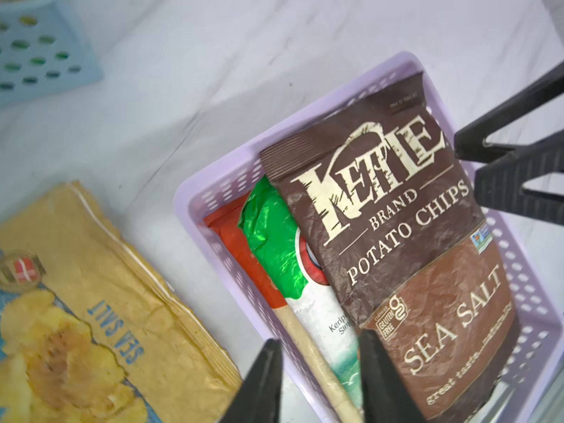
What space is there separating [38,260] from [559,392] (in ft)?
2.138

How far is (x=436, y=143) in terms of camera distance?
0.196 metres

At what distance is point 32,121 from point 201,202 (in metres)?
0.161

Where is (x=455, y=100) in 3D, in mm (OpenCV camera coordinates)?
(256, -153, 324)

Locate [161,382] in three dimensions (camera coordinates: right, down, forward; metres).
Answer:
(-0.092, 0.125, 0.195)

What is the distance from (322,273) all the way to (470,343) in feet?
0.470

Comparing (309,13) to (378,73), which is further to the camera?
(309,13)

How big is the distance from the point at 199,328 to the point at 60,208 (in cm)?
13.2

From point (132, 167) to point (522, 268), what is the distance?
0.391 meters

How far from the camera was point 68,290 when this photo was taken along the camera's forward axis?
195 millimetres

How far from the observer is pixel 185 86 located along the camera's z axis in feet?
0.798

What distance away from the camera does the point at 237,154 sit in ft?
0.557

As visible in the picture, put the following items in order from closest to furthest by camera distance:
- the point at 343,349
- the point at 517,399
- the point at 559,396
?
1. the point at 343,349
2. the point at 517,399
3. the point at 559,396

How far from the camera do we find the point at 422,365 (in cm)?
17.6

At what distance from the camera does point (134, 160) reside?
228mm

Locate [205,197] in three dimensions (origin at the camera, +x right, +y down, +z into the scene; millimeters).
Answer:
(-52, -9, 175)

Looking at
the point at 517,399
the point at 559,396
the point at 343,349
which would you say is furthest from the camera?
the point at 559,396

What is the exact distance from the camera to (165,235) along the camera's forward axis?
22.7cm

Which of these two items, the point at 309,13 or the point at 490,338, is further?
the point at 309,13

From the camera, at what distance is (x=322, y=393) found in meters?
0.182

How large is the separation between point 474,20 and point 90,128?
538 millimetres

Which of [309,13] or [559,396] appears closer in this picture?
[309,13]

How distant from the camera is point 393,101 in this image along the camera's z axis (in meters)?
0.198
